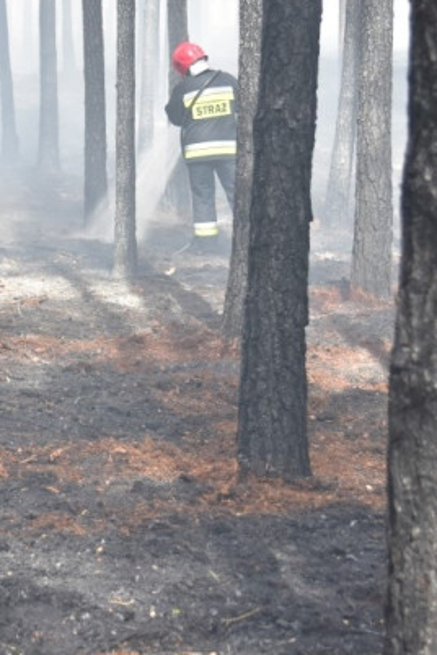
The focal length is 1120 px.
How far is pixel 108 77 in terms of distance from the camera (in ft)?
113

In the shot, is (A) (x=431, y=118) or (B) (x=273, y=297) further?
(B) (x=273, y=297)

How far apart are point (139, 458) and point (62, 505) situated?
879 mm

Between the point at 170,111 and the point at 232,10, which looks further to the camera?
the point at 232,10

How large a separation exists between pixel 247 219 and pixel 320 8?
112 inches

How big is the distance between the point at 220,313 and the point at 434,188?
7.88 meters

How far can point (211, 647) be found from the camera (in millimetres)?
4615

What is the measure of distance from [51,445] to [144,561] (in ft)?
6.15

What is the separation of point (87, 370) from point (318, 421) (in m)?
2.07

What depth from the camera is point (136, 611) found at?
4943mm

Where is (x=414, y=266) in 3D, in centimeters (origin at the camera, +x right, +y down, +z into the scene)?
(56, -18, 326)

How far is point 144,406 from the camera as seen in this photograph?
26.4 ft

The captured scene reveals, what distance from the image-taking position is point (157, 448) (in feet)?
23.5

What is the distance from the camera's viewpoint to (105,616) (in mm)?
4889

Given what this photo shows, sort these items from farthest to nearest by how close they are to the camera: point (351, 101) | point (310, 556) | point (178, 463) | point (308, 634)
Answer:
point (351, 101) > point (178, 463) > point (310, 556) > point (308, 634)

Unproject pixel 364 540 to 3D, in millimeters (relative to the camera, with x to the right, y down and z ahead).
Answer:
(737, 1077, 5803)

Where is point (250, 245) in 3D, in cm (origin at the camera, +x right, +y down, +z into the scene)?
(18, -48, 652)

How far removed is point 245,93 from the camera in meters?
9.06

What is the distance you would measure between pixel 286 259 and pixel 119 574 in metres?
2.11

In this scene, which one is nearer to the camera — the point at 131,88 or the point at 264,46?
the point at 264,46

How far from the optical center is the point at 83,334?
1011cm

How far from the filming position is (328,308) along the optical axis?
37.0 ft

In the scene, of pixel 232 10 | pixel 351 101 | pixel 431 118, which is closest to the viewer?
pixel 431 118
